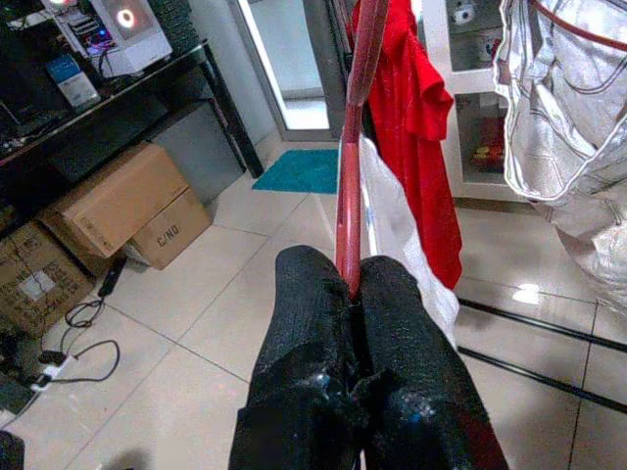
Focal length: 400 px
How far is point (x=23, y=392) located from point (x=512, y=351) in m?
about 1.581 m
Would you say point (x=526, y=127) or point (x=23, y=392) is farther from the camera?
point (x=23, y=392)
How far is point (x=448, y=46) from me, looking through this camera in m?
about 1.031 m
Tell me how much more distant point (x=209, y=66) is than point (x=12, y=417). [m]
about 0.374 m
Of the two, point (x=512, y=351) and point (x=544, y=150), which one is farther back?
point (x=512, y=351)
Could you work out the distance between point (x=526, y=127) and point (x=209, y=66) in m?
about 1.508 m
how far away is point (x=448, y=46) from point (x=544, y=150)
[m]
about 0.558 m
